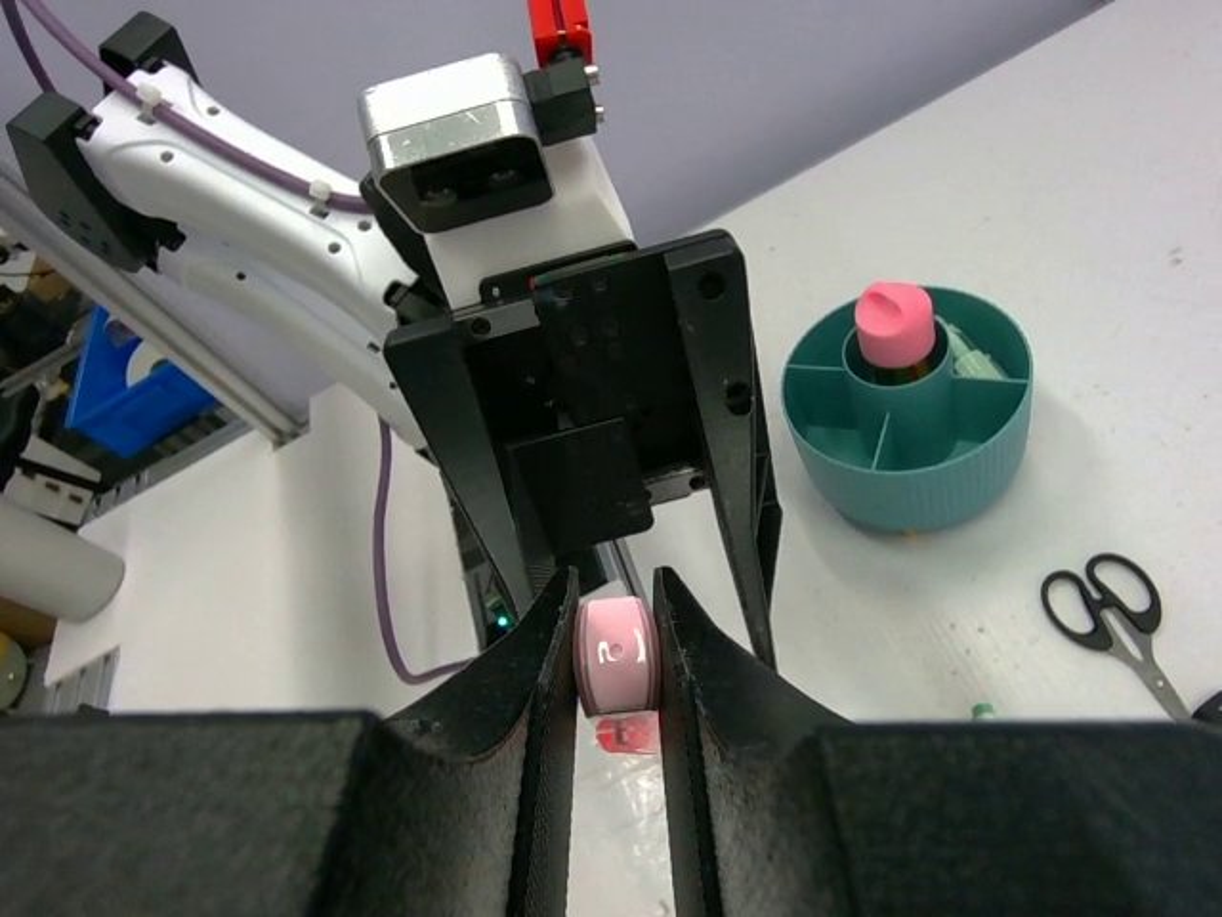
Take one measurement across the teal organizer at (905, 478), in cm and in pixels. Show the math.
True size ≈ 15.1 cm
Opposite edges: (793, 435), (1031, 388)
Apparent size = √((1031 - 793)² + (435 - 388)²) = 243 px
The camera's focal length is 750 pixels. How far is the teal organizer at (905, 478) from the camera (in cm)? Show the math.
Distance from the camera = focal length × true size / apparent size = 750 × 15.1 / 243 = 46.6 cm
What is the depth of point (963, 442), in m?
0.489
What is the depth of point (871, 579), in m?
0.498
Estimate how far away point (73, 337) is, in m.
1.263
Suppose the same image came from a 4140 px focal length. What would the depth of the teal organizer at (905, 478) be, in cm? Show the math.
Distance from the camera = focal length × true size / apparent size = 4140 × 15.1 / 243 = 257.3 cm
